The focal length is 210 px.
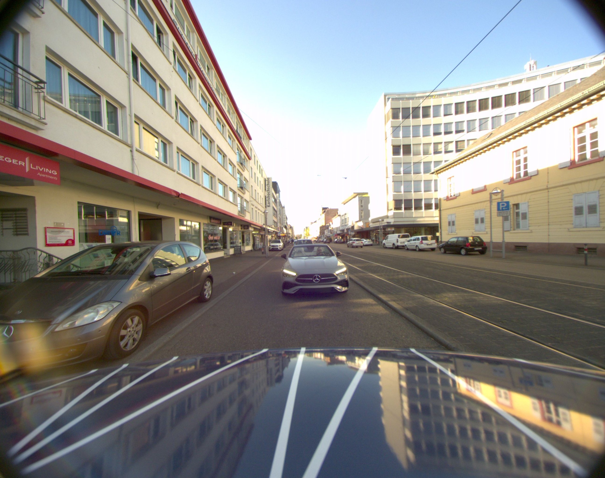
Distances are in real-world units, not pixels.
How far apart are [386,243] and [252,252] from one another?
18.5 meters

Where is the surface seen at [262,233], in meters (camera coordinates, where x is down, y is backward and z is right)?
(-1.12, -32.42, -6.34)

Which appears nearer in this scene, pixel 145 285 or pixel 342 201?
pixel 145 285

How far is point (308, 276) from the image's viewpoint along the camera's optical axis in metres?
5.20

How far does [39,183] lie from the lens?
13.9 feet

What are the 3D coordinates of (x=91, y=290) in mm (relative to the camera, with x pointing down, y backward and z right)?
(672, -2915, -2908)

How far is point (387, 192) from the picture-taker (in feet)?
128

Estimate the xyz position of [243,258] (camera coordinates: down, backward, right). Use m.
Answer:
(1.54, -18.86, -5.37)

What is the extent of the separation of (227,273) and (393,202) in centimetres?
3411

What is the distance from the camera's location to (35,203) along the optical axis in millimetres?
5242

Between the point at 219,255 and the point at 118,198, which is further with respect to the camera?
the point at 219,255

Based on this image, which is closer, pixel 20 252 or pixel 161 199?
pixel 20 252

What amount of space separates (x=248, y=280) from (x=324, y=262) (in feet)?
13.6

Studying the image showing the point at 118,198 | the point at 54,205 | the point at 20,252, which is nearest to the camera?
the point at 20,252

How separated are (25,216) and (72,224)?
0.94m

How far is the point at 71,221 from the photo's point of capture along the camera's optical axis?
609 cm

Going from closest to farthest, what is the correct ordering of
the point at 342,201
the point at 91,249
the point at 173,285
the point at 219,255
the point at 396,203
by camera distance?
the point at 173,285 → the point at 91,249 → the point at 219,255 → the point at 396,203 → the point at 342,201

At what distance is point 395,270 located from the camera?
9.97 metres

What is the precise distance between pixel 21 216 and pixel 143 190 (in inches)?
101

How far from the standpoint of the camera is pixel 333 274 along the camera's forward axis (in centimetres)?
545

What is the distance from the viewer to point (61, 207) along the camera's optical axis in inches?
230

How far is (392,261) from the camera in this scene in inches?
527

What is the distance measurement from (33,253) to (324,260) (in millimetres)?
7455
